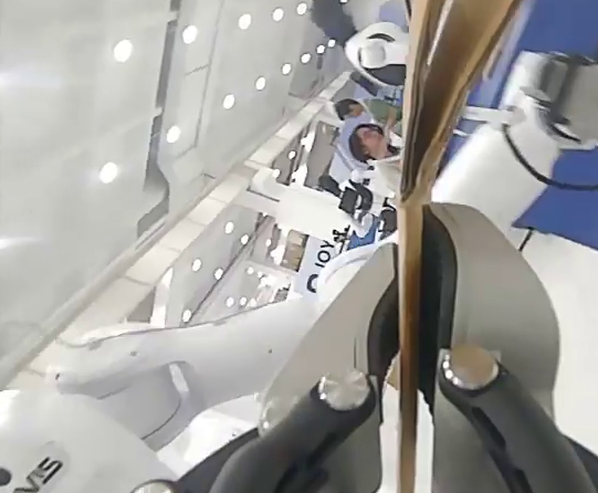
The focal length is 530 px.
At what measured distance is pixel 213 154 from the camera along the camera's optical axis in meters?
7.00

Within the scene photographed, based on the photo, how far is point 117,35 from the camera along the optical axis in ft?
16.69

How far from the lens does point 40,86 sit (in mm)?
4545

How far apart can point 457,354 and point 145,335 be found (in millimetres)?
541

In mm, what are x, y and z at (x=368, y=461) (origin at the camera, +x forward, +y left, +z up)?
(86, -12, -35)

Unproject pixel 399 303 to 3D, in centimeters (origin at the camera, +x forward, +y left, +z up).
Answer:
(10.9, -2.1, -1.2)

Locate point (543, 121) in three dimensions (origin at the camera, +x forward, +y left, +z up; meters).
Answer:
(0.385, -0.190, 0.098)

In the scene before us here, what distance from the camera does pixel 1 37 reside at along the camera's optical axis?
13.444 ft

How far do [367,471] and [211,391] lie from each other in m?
0.50

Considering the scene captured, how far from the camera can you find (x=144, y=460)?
42.2cm

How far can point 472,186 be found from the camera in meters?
0.48

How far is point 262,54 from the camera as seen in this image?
23.276 feet

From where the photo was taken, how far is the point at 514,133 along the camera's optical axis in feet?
1.41

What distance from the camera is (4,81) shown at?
166.76 inches
